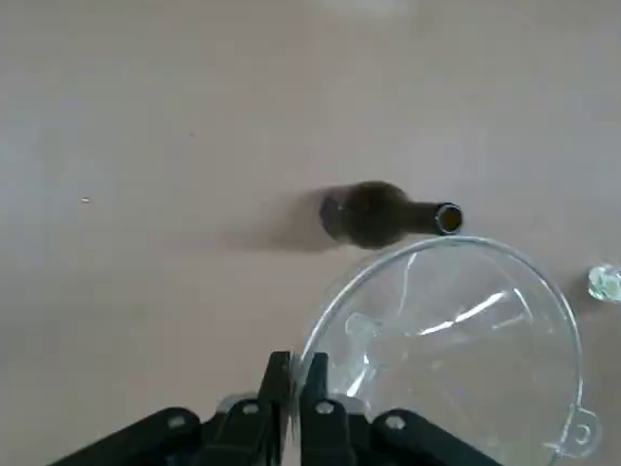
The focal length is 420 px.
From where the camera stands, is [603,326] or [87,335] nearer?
[87,335]

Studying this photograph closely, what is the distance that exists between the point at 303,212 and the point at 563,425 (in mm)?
486

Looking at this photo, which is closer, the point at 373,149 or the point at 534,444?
the point at 534,444

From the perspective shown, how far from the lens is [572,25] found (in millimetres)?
699

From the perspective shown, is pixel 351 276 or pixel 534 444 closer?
pixel 351 276

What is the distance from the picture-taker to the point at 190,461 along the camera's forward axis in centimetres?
9.8

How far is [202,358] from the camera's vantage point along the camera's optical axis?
23.61 inches

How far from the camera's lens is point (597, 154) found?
28.38 inches

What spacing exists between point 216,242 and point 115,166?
165 millimetres

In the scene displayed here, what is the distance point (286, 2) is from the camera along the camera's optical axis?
601 mm

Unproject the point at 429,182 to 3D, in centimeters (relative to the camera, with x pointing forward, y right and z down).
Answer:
(65.8, 18.6, -7.9)

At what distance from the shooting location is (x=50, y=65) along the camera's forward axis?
0.54 m

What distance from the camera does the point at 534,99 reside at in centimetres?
69.0

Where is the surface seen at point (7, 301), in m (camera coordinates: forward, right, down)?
(0.546, -0.388, 0.087)

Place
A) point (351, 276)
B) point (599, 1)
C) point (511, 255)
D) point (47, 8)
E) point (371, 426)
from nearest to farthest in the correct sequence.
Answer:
point (371, 426) < point (351, 276) < point (511, 255) < point (47, 8) < point (599, 1)

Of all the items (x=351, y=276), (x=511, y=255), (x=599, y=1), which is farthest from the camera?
(x=599, y=1)

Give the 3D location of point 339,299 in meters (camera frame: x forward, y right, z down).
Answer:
(0.130, 0.009, 0.021)

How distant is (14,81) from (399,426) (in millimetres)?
632

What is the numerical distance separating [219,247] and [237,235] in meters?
0.03

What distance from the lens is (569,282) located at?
0.72m

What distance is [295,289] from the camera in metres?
0.62

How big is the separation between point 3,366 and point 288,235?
0.41m

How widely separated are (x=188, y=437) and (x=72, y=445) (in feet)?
1.97
